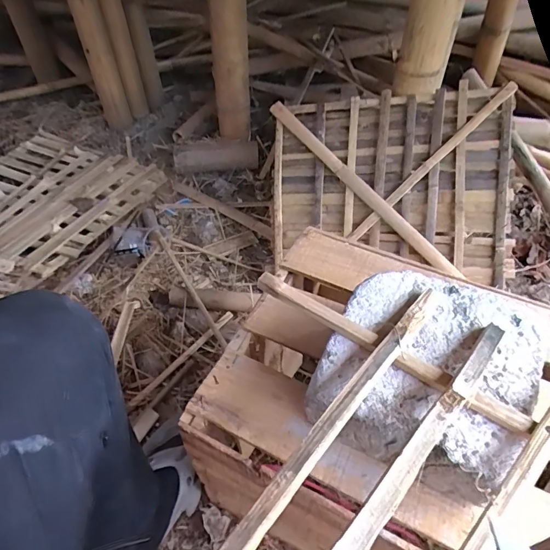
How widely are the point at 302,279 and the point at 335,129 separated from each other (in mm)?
503

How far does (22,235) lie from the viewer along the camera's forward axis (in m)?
1.06

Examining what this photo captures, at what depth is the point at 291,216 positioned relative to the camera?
3.341ft

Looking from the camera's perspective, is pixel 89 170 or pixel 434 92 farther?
pixel 89 170

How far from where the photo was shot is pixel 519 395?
37.8cm

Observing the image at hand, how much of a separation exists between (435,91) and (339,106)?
21.3cm

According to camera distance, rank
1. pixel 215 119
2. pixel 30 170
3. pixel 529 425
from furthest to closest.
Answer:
pixel 215 119, pixel 30 170, pixel 529 425

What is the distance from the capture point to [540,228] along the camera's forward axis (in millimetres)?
1143

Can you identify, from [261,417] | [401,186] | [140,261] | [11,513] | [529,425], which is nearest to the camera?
[11,513]

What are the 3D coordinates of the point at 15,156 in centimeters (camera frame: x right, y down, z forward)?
(-82.8, -37.7, 132.8)

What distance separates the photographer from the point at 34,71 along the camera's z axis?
5.480ft

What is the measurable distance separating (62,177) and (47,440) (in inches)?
44.21

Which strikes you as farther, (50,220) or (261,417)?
(50,220)

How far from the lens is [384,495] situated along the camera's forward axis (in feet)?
0.95

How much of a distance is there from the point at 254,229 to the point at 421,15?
0.62 m

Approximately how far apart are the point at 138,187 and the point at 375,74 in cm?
81.8

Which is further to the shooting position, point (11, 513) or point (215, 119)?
point (215, 119)

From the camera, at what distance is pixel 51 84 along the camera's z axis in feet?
5.30

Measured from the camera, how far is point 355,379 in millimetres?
363

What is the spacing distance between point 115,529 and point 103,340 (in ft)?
0.95

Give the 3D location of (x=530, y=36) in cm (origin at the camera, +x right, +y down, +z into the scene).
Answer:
(86.5, -80.6, 140.7)

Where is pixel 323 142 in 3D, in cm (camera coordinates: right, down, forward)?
(11.5, -31.4, 98.8)

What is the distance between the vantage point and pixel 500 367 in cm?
39.5
